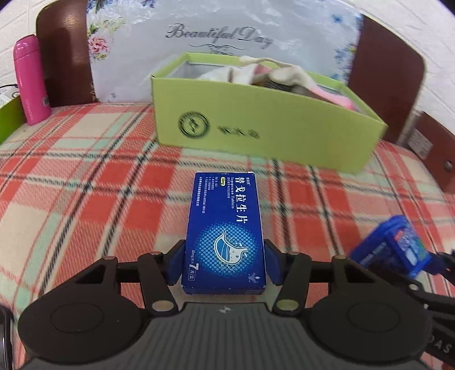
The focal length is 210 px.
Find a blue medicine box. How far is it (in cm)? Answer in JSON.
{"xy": [225, 244], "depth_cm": 13.6}
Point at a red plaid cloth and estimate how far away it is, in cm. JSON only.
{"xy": [90, 186], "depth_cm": 19.4}
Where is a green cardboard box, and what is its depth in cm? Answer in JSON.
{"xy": [255, 121], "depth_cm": 21.6}
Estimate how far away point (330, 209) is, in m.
0.210
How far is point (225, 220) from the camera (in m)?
0.151
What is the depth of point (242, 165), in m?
0.239
